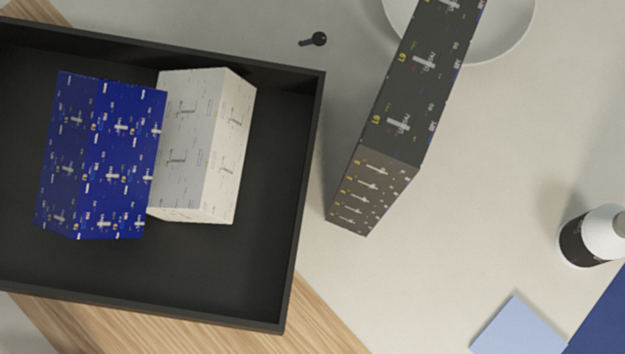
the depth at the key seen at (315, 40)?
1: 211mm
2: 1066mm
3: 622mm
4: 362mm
2

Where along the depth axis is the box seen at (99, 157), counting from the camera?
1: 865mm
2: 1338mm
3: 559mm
1

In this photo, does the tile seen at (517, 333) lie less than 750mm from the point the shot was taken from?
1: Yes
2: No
2

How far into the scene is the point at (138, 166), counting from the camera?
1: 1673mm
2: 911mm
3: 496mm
2

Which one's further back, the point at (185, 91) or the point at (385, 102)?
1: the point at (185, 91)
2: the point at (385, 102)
1

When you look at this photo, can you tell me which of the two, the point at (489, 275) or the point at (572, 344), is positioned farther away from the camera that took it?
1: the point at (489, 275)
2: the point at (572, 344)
2

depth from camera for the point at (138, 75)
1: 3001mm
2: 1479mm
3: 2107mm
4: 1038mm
4

